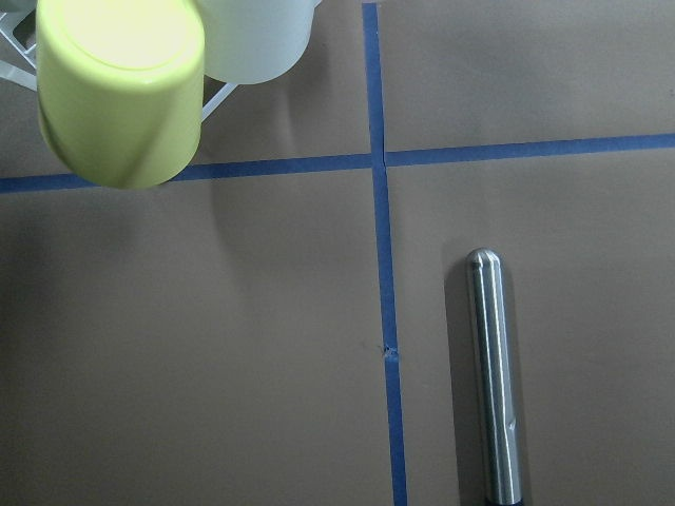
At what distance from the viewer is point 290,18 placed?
0.700 feet

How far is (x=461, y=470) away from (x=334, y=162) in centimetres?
23.3

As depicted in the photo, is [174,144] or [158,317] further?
[158,317]

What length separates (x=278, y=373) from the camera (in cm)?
33.8

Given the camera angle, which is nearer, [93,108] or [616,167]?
[93,108]

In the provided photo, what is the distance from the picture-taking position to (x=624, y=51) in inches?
13.02

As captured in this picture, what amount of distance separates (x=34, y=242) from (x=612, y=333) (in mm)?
401

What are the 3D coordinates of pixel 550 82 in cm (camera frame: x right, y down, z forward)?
(14.3, -11.7, 33.1)

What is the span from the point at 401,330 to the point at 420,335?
0.014 meters

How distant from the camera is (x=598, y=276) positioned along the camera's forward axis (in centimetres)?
34.1

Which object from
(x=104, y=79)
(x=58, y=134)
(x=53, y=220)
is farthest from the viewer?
(x=53, y=220)

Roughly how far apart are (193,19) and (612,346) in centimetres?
33.2

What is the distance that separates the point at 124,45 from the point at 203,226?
16.5cm

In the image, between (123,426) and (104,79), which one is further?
(123,426)

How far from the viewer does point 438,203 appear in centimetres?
33.4

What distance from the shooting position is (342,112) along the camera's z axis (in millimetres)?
328

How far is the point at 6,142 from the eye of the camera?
32.1 centimetres

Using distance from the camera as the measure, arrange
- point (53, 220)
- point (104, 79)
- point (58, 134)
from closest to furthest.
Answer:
1. point (104, 79)
2. point (58, 134)
3. point (53, 220)

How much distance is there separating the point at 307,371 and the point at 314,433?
0.146 feet

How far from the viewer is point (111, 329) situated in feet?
1.089

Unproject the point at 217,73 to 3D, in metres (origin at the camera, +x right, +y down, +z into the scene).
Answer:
(-0.058, -0.088, 0.236)

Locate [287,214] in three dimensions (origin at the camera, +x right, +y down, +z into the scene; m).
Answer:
(-0.034, -0.028, 0.331)

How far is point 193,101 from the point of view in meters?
0.206
